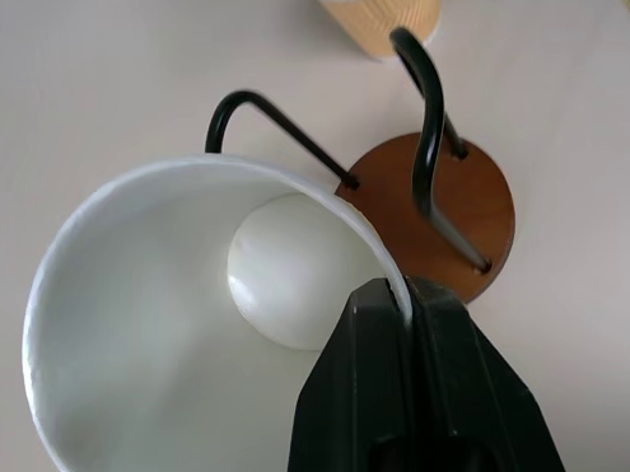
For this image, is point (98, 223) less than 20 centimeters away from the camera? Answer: Yes
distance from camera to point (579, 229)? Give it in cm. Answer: Depth: 24.2 centimeters.
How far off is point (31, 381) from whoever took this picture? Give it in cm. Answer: Roughly 8.9 centimeters from the viewpoint.
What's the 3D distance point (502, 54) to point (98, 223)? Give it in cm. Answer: Just about 26.3 centimeters.
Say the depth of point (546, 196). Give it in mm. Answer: Its depth is about 252 millimeters.
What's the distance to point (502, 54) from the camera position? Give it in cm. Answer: Close to 28.3 centimeters.
